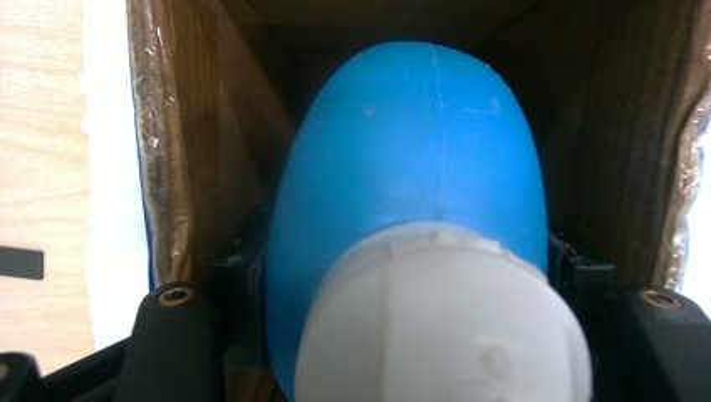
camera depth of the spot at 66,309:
10 inches
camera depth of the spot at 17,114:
9 inches
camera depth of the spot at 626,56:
3 inches
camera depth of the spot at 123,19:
9 inches
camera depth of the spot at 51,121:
9 inches
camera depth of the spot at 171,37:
3 inches
